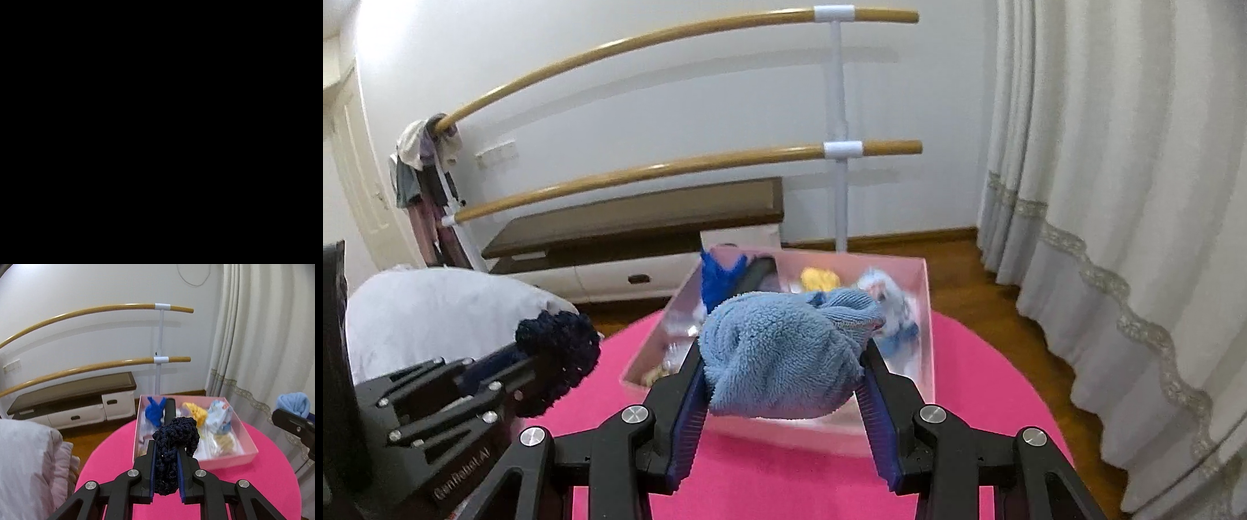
Input: Depth check: which is nearer the camera, the point at (179, 398) or the pink box located at (250, 452)?
Output: The pink box located at (250, 452) is closer.
Input: Which object has the greater depth, the point at (272, 326) or the point at (80, 321)?
Output: The point at (80, 321).
Input: Which is the more faraway one, the point at (127, 499) or the point at (115, 436)?
Output: Farther: the point at (115, 436)
Input: For this image, is the camera closer to the point at (217, 324) or not, when compared with the point at (225, 458)? (Y/N)
Output: N
